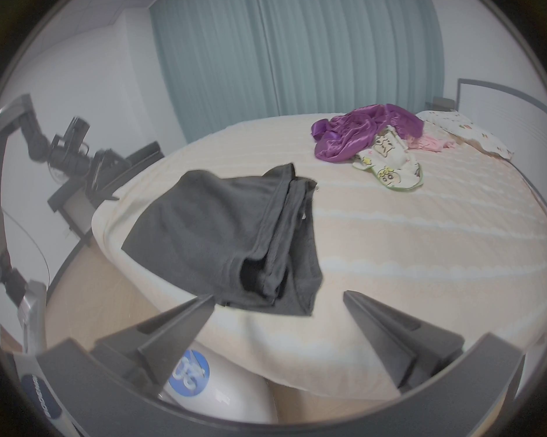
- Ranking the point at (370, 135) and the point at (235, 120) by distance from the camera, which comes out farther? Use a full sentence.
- As for the point at (370, 135) and the point at (235, 120), the farther away is the point at (235, 120).
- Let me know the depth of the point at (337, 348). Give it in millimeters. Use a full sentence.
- By my estimate, the point at (337, 348) is 85 mm from the camera.
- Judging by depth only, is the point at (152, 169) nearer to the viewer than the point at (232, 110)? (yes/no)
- yes
